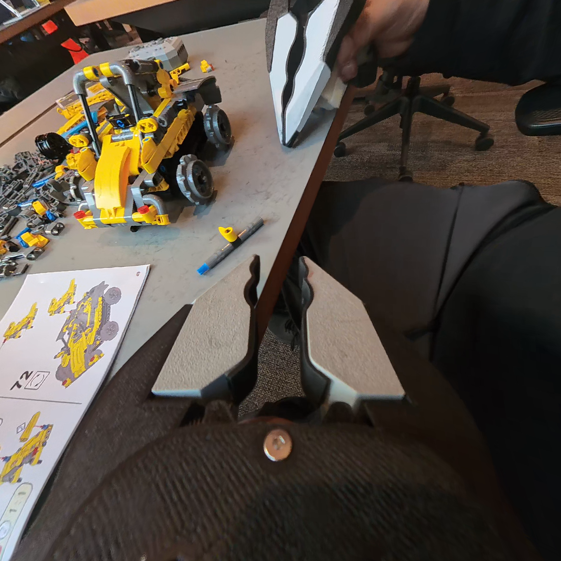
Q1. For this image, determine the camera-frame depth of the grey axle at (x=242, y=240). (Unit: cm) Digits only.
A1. 18.0

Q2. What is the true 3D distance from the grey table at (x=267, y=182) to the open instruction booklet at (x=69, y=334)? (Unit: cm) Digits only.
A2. 19.7

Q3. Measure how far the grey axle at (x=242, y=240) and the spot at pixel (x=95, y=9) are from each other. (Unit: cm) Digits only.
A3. 81.6

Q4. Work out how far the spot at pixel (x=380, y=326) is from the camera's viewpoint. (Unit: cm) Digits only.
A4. 8.5

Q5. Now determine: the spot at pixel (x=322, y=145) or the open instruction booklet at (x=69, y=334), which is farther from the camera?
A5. spot at pixel (x=322, y=145)

